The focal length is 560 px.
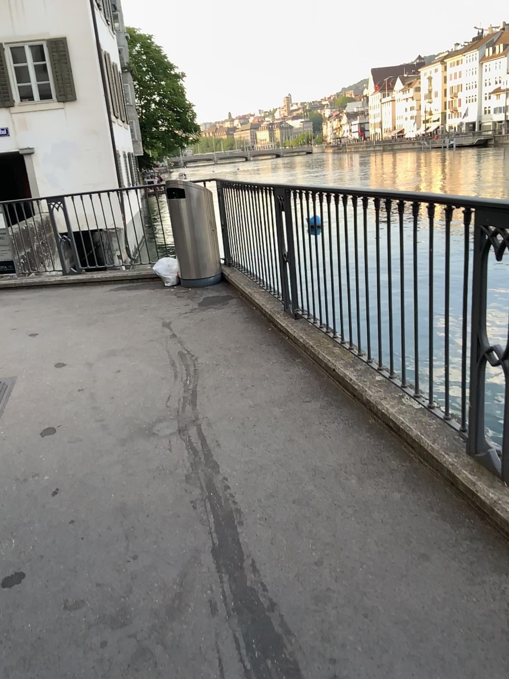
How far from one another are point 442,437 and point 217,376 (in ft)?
5.44

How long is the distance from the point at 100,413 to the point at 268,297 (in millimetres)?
2010

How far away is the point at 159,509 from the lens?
2375 millimetres

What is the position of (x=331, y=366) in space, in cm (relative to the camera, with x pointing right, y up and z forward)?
(47, -18, 352)

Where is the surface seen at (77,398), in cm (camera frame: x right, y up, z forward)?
(-114, -38, 359)

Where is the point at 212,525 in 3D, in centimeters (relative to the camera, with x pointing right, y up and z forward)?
(-17, -74, 224)

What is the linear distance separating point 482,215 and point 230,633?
5.22 ft

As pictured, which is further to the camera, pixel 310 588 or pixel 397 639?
pixel 310 588

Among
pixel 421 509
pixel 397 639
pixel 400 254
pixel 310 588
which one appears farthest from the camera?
pixel 400 254

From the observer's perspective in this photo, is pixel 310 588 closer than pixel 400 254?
Yes

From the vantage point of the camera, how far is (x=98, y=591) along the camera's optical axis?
196 centimetres

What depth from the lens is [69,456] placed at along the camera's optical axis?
9.40ft

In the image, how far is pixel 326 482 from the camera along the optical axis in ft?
8.00

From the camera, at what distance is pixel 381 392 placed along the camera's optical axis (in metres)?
3.01

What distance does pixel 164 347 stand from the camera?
4.36 meters

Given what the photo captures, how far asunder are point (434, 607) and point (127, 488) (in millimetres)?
1399

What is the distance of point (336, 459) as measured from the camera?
261 cm

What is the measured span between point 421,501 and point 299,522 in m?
0.49

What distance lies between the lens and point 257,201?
474 centimetres

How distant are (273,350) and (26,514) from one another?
2.12 m

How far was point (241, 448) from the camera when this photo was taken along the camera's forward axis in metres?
2.78

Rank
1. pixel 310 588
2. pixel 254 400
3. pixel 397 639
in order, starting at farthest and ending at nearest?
pixel 254 400
pixel 310 588
pixel 397 639
